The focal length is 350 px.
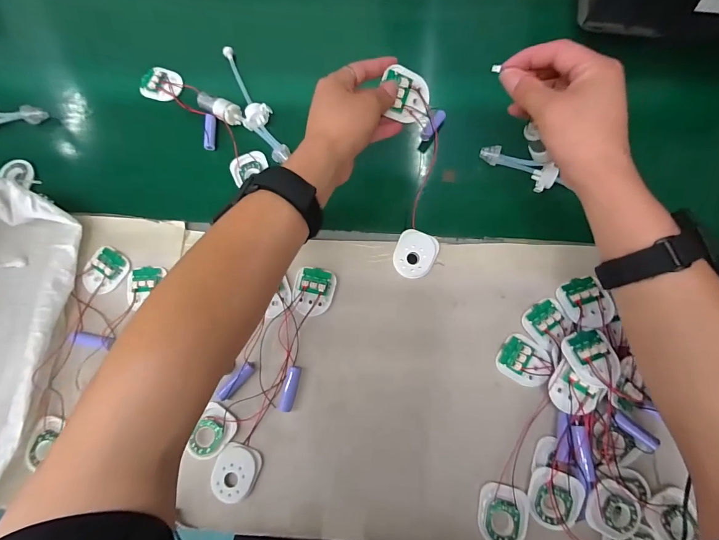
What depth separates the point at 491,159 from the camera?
448 mm

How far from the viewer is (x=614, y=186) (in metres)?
0.271

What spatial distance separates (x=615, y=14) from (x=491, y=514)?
64.3cm

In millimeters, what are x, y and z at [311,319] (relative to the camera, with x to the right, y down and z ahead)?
(-58, 60, 415)

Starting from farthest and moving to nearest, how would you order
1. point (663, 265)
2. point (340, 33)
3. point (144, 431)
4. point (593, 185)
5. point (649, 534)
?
point (340, 33) → point (649, 534) → point (593, 185) → point (663, 265) → point (144, 431)

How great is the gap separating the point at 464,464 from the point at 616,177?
12.66 inches

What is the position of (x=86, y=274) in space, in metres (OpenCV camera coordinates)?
(-0.343, 0.005, 0.444)

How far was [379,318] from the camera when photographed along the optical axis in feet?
1.384

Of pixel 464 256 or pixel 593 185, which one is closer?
pixel 593 185

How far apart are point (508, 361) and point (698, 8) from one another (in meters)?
0.525

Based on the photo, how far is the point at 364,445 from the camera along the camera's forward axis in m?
0.397

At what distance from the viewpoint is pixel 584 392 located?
0.350 meters

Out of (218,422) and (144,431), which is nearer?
(144,431)

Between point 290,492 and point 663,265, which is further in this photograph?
point 290,492

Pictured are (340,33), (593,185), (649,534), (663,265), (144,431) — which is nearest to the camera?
(144,431)

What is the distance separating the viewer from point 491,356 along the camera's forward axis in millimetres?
397

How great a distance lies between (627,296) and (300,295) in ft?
1.055

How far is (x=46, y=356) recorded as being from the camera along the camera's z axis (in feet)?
1.329

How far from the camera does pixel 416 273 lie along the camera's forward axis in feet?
1.354

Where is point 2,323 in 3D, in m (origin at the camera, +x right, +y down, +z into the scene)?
(-0.456, 0.069, 0.453)

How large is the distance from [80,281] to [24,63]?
2.289 ft

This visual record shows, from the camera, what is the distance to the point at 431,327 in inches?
16.35

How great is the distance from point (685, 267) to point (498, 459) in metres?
0.259
